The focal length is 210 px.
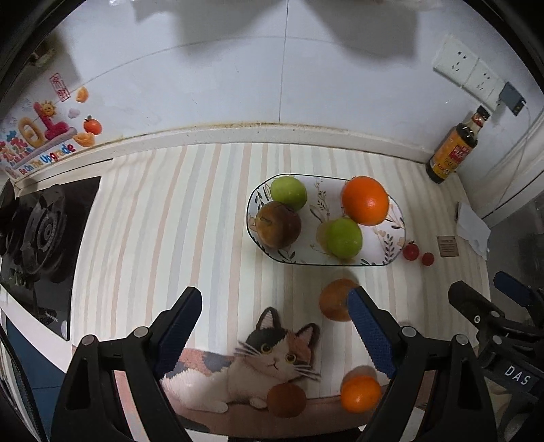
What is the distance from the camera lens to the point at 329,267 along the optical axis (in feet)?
1.038

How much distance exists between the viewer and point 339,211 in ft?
1.138

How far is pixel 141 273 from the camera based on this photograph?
0.299 meters

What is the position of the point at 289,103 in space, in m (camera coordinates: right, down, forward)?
(0.029, -0.233, 0.331)

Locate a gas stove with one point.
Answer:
(37,238)

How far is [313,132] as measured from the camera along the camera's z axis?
383mm

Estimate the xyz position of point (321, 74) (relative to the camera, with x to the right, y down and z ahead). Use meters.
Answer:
(0.079, -0.258, 0.267)

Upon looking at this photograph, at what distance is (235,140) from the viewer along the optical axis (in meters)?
0.402

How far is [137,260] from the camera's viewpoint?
1.005ft

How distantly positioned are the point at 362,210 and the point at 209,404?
38.0 cm

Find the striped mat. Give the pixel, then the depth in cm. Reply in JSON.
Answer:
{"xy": [153, 238], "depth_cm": 32.3}

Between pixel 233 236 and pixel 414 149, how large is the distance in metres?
0.456

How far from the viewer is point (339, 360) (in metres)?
0.260

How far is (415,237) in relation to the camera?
0.342 metres

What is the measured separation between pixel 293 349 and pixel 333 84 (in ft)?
1.409

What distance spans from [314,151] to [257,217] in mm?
218

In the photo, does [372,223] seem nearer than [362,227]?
Yes

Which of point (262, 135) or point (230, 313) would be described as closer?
point (230, 313)
